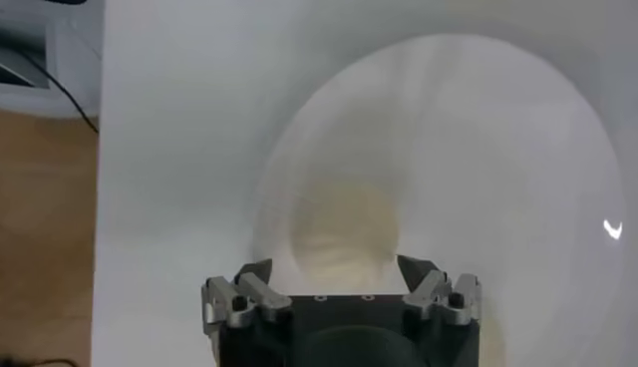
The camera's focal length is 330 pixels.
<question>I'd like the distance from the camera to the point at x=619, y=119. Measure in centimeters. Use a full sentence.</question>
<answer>The distance between the lens and the point at x=619, y=119 is 30.9 cm.</answer>
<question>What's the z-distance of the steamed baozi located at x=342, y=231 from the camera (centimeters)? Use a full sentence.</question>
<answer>From where the picture was taken, the steamed baozi located at x=342, y=231 is about 25.3 cm away.</answer>
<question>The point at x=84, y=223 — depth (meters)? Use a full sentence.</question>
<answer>Along the camera's viewing axis, the point at x=84, y=223 is 0.949 m out.</answer>
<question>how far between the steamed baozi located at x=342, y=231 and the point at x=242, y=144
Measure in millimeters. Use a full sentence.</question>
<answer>As the crow flies, the steamed baozi located at x=342, y=231 to the point at x=242, y=144 is 100 mm.</answer>
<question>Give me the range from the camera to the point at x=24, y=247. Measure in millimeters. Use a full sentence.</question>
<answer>Looking through the camera, the point at x=24, y=247 is about 937 mm away.</answer>
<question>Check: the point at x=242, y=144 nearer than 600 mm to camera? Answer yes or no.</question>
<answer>Yes</answer>
